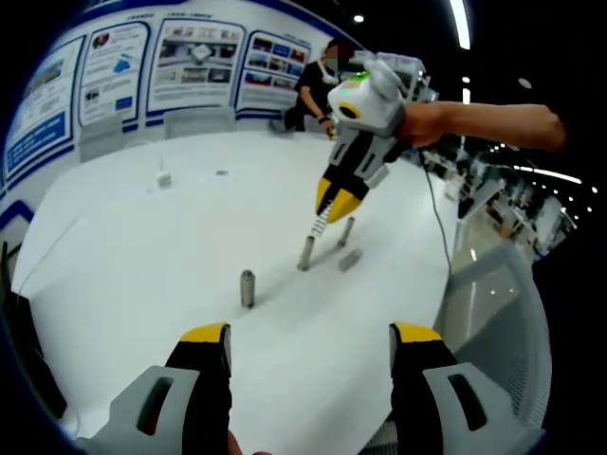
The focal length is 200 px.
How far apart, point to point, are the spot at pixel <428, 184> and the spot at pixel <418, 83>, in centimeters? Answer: About 203.3 cm
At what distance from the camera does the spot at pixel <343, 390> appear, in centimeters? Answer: About 16.2 cm
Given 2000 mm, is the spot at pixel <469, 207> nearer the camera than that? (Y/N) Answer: Y
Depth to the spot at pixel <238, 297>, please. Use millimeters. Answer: About 233 mm
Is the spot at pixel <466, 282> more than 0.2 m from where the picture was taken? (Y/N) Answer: Y
